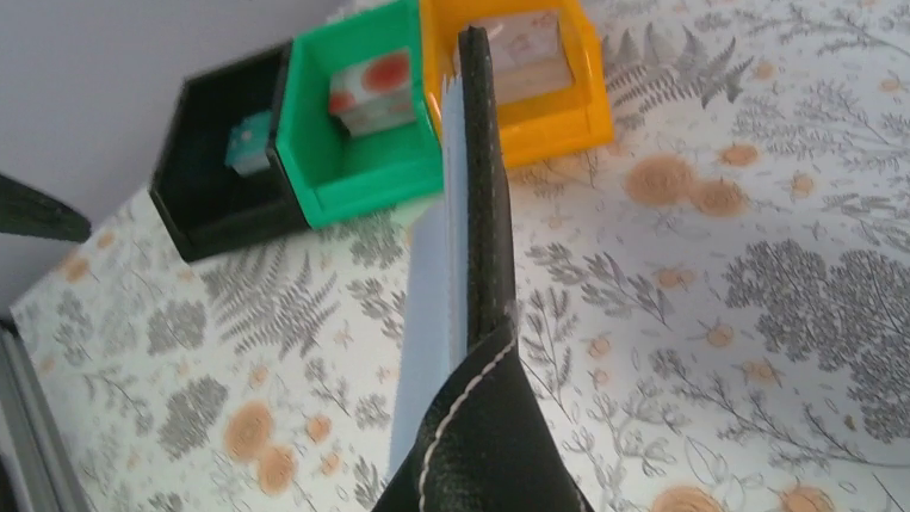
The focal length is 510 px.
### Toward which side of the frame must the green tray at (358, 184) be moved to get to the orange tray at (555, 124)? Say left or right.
Right.

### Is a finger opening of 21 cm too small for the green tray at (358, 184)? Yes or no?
No.

